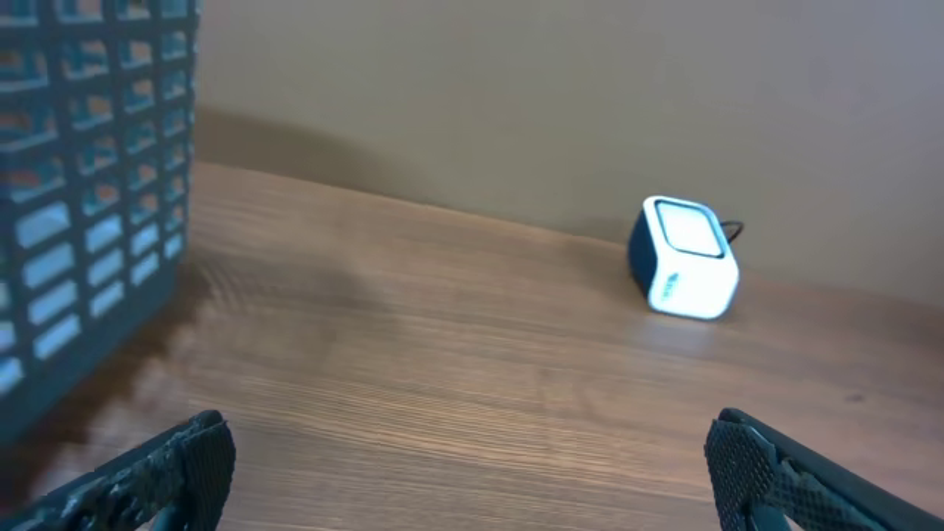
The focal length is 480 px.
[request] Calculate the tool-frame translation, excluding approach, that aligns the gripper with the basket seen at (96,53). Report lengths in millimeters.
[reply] 174 millimeters to the left / 64 millimeters up
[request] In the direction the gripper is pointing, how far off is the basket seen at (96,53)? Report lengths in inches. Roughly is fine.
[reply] 7 inches
